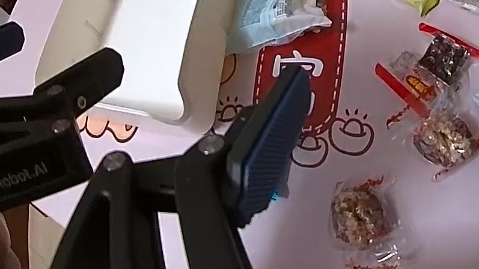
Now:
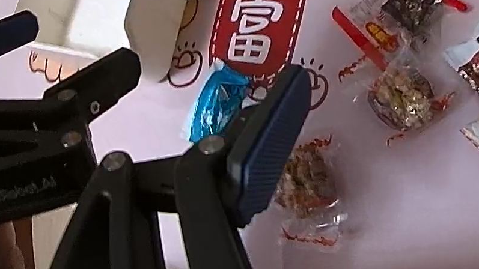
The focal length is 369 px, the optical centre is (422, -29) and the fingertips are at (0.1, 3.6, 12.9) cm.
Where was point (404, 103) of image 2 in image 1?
[448, 143]
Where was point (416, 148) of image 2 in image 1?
[457, 180]
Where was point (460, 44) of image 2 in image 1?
out of view
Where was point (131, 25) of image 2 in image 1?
[184, 85]
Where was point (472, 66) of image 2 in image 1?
out of view
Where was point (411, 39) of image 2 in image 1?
[447, 88]
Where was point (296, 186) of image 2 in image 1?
[358, 222]
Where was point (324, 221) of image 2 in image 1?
[383, 250]
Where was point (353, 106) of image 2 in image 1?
[401, 149]
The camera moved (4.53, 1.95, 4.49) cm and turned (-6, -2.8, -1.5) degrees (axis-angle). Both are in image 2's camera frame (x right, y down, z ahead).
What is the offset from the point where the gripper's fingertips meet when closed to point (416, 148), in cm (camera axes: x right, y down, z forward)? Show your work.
Same point in image 1: (457, 180)
Lens distortion: too large to triangulate
Depth by eye ≈ 25.7 cm
Right of the camera ≈ -0.5 cm
Down from the camera ≈ 13.4 cm
Offset = (right, down, depth) - fingertips = (-0.5, 13.4, 25.7) - (0.1, 3.6, 12.9) = (-0.6, 9.8, 12.8) cm
Between the fingers? no
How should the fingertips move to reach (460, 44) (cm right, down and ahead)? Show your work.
Same point in image 1: out of view, so can't triangulate
Depth by eye ≈ 29.6 cm
Right of the camera ≈ 3.1 cm
Down from the camera ≈ 6.0 cm
Offset = (right, down, depth) - fingertips = (3.1, 6.0, 29.6) - (0.1, 3.6, 12.9) = (3.0, 2.4, 16.7) cm
Between the fingers? no
